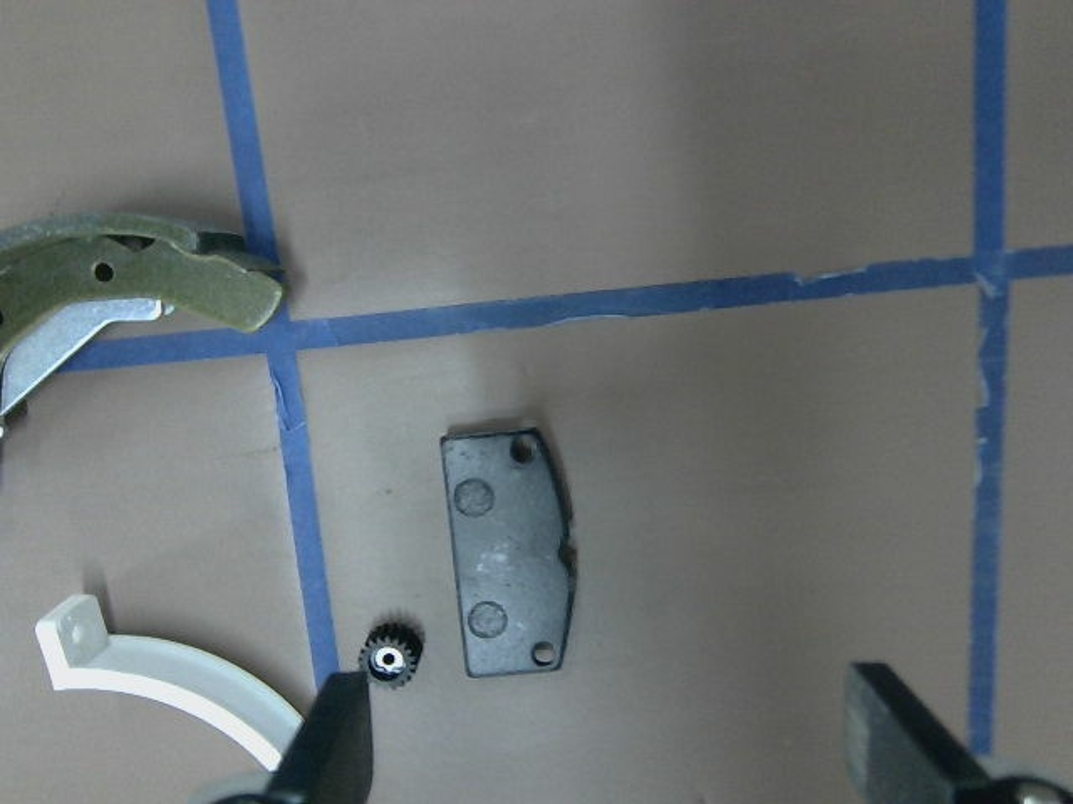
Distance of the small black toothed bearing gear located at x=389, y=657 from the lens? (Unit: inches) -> Approximately 11.1 in
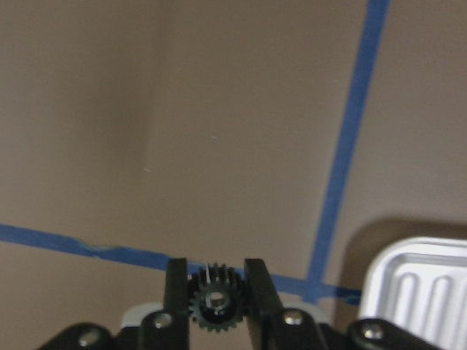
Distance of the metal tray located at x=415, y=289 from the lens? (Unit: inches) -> Approximately 9.4 in
